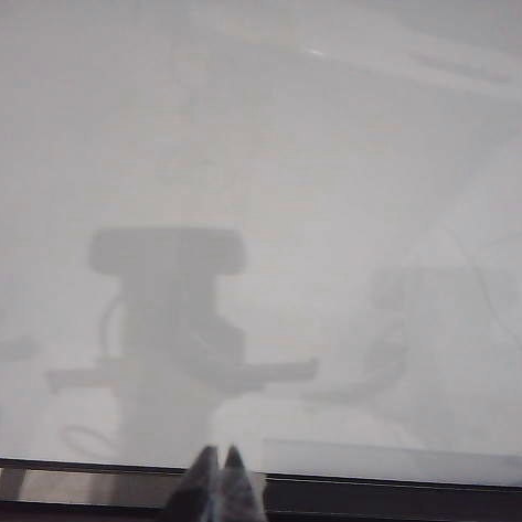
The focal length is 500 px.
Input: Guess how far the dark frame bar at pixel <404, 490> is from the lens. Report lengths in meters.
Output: 0.399 m
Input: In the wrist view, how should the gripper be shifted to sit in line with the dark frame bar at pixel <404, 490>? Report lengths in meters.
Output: right 0.114 m, then down 0.270 m
